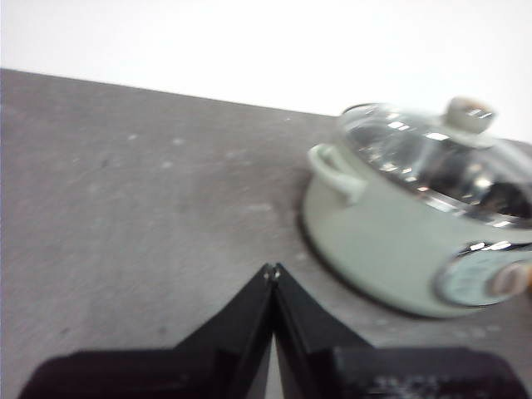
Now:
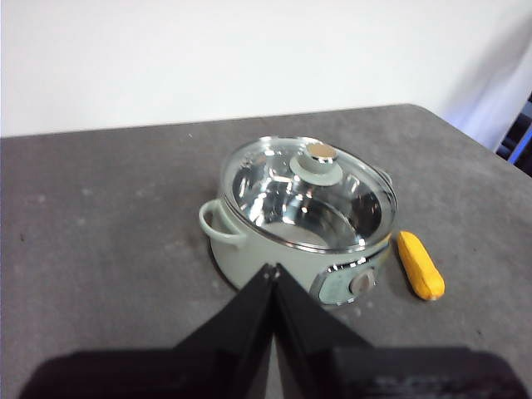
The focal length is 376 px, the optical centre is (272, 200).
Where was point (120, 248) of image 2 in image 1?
[202, 196]
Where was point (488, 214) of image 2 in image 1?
out of view
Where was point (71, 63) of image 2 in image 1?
[190, 20]
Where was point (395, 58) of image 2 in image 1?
[522, 84]
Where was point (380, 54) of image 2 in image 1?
[506, 76]
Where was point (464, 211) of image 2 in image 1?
out of view
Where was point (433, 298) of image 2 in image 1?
out of view
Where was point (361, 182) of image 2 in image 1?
[502, 173]
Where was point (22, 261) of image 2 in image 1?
[100, 184]
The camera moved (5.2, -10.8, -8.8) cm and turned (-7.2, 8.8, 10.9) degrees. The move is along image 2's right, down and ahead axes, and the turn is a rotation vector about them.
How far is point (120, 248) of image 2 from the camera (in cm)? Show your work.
Match in image 1: (202, 196)
Lens distortion: small
Corrected for the turn = (202, 196) rotated by (7.2, -8.8, -10.9) degrees = (135, 167)
Parallax in y = 167 − 248 = -81 px
Pixels from centre = 167 − 200 = -33 px
Depth = (focal length × move down − pixels from centre × move ahead) / parallax = (376 × (-10.8) − (-33) × (-8.8)) / (-81) = (-4060.8 − 290.4) / (-81) = -4351.2 / (-81) = 53.7 cm
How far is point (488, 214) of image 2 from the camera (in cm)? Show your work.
Match in image 1: out of view, so can't triangulate
Depth by eye ≈ 76.4 cm
